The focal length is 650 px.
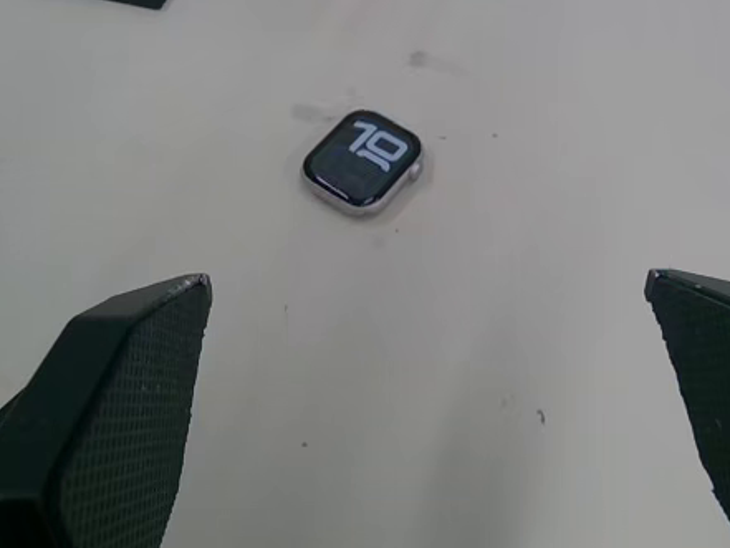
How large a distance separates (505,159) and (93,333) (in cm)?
20.2

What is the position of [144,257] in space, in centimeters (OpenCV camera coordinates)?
(-7.9, -0.6, 23.4)

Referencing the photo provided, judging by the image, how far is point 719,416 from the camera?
3.36 inches

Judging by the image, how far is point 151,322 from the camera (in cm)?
7.7

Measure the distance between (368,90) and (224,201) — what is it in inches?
2.98

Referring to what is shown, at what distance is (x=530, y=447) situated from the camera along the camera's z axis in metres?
0.19

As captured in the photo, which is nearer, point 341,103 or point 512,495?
point 512,495

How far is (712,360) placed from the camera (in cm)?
8.7

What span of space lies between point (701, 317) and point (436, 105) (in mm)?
189

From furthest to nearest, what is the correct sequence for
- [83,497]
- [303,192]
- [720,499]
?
[303,192] > [720,499] > [83,497]

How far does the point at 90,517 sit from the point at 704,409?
76 millimetres

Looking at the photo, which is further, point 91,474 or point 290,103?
point 290,103

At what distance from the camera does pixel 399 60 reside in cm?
27.4

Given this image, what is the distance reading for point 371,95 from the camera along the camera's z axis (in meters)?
0.27

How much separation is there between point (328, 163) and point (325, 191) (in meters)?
0.01

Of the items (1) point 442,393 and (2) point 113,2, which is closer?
(1) point 442,393

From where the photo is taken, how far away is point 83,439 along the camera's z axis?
0.06 meters

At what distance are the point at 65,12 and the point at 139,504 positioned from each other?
288 mm

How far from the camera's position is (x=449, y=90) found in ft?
0.87

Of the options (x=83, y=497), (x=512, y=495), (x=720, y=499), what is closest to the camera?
(x=83, y=497)

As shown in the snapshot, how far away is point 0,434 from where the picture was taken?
6.1 centimetres

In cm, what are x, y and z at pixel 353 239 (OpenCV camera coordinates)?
(-0.4, -1.3, 23.6)

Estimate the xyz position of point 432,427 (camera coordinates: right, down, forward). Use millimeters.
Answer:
(20, 46, 200)
